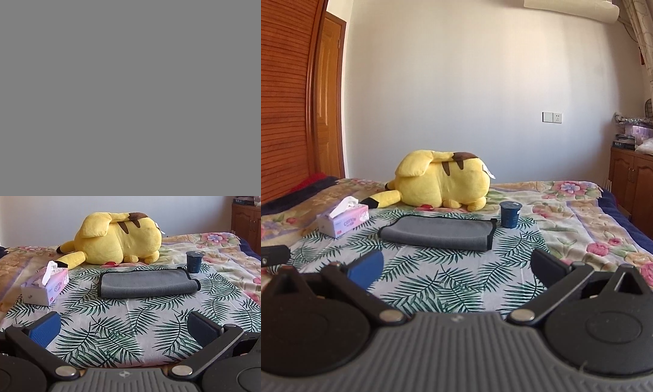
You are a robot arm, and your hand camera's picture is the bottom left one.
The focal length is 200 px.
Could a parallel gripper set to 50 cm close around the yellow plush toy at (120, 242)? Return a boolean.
True
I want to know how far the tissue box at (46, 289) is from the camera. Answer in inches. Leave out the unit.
18.2
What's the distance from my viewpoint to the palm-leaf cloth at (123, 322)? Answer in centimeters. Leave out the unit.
41.7
